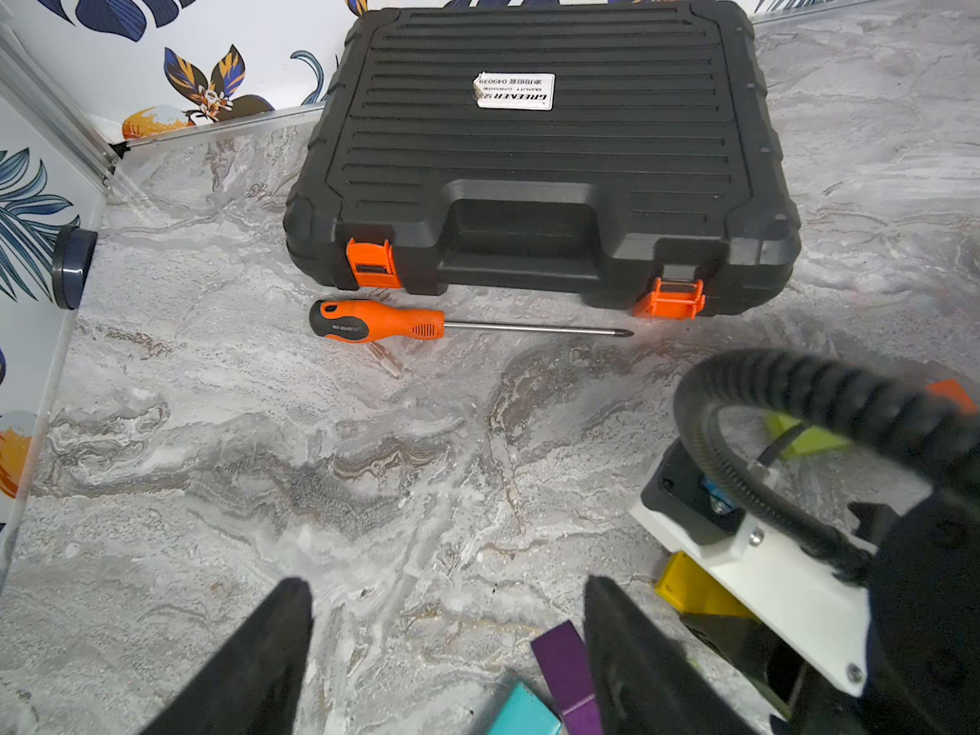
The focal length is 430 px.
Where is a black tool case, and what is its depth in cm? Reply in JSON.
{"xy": [540, 165], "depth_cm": 32.0}
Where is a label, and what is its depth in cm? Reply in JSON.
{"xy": [514, 90], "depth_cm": 35.6}
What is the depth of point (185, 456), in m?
0.340
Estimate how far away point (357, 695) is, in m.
0.264
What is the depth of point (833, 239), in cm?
35.4
